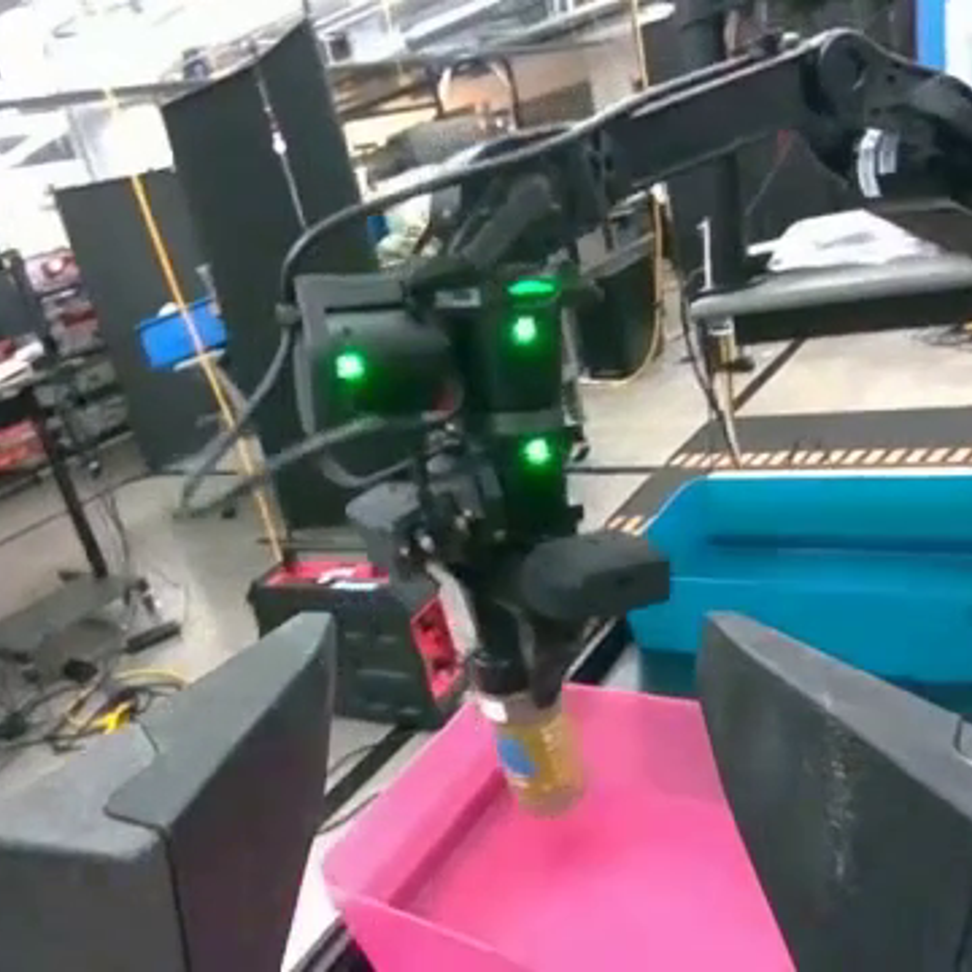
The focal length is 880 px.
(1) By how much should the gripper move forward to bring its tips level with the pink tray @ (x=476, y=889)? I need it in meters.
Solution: 0.281
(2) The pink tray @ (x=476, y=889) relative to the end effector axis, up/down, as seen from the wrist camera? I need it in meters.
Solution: 0.313 down
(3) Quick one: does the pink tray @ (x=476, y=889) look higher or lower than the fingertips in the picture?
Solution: lower
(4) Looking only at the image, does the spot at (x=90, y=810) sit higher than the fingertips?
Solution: no
